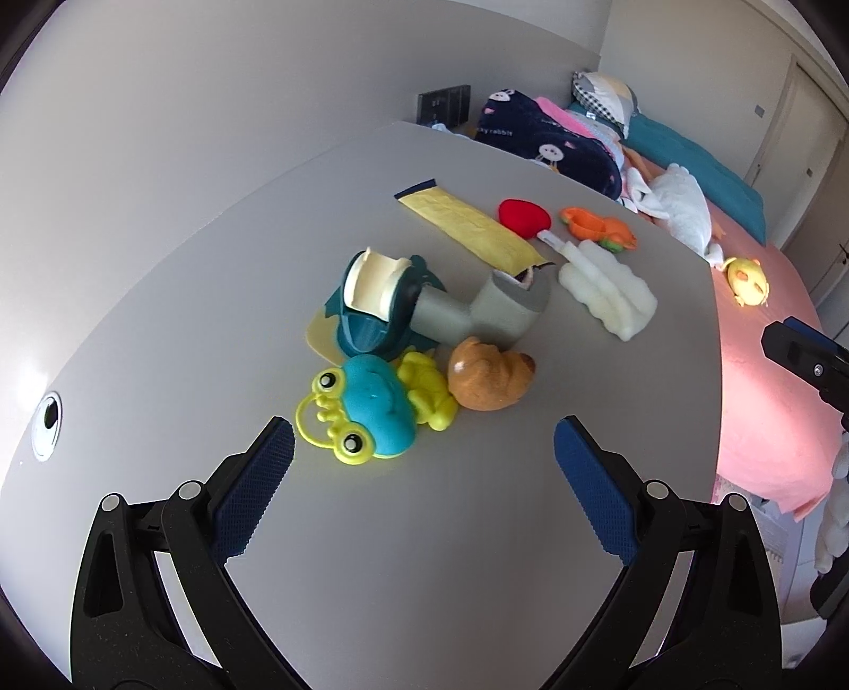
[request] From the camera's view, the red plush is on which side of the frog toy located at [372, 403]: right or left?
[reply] right
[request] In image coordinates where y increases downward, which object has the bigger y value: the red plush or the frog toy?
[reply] the frog toy
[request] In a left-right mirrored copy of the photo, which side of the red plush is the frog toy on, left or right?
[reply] right
